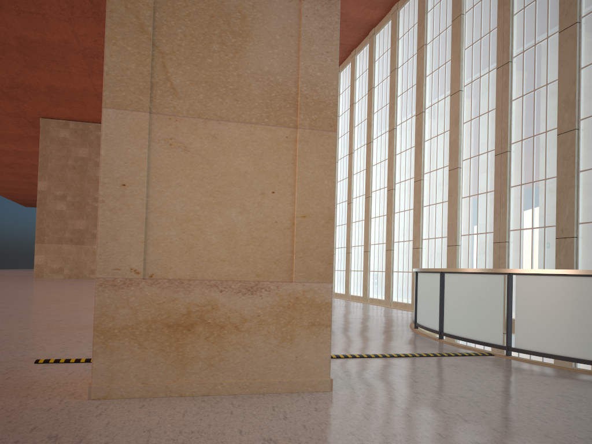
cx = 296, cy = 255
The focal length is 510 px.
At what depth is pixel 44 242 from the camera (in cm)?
5539

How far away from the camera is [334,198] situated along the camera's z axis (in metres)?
6.98

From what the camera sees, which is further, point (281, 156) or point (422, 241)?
point (422, 241)

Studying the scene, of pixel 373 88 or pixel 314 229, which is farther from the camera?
pixel 373 88

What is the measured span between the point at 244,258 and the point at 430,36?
23.6 m

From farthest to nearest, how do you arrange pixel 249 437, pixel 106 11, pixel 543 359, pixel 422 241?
pixel 422 241 > pixel 543 359 > pixel 106 11 > pixel 249 437

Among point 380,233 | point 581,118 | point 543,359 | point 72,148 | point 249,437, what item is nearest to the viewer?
point 249,437

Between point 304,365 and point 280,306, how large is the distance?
2.83ft

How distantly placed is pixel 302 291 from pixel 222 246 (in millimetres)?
1205

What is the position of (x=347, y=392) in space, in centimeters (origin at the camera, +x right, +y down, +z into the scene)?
(69, 183, 686)

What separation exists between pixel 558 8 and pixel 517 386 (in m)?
15.7

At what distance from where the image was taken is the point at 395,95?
1161 inches

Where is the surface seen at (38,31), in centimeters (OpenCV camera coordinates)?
(-1751, -1523, 3478)

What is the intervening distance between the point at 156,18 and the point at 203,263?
3.15 metres

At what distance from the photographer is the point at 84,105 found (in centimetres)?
5069

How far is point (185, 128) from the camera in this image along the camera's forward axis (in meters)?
6.50

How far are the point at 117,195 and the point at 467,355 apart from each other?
292 inches

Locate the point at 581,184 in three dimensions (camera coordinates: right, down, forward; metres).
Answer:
(9.16, -2.29, 16.40)

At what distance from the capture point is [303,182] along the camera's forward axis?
686cm

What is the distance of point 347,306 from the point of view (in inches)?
937

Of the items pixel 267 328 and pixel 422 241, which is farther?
pixel 422 241

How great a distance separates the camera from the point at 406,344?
1169 centimetres

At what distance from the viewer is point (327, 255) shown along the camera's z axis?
6.93m
